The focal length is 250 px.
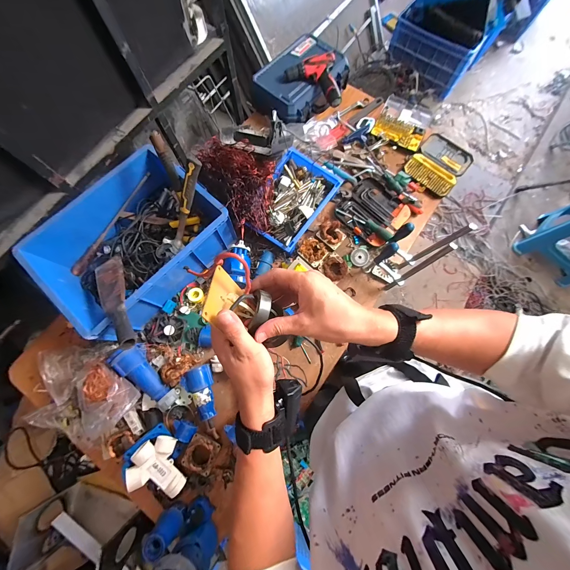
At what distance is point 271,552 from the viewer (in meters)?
0.279

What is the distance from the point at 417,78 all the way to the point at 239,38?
56.10 inches

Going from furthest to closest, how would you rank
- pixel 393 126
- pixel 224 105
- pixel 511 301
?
pixel 511 301, pixel 224 105, pixel 393 126

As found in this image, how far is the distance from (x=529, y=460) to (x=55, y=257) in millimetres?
1107

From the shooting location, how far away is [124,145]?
108.1 centimetres

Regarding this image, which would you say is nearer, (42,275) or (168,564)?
(168,564)

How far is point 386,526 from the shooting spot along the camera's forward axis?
25.0 centimetres

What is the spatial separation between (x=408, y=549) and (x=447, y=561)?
1.35 inches

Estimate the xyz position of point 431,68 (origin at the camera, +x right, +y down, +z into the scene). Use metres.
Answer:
(1.179, -1.733, 2.022)

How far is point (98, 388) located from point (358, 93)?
4.538 feet

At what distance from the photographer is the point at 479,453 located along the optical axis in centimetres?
24.4

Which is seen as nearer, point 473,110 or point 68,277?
point 68,277

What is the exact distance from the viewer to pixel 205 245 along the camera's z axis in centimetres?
73.3

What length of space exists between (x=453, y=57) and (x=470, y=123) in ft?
1.617

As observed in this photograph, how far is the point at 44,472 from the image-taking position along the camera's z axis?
924 mm

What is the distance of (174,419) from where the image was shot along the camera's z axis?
712 millimetres

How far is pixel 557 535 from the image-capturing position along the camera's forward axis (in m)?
0.161

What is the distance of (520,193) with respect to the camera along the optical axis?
6.220 ft

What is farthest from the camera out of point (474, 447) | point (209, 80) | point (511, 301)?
point (511, 301)

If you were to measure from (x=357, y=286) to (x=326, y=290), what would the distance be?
61.2cm

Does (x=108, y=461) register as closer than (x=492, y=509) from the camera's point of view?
No

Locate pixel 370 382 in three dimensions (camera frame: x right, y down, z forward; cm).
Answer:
(18.9, 21.7, 55.8)

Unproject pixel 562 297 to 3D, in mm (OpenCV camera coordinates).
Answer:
(1715, 76, 1557)
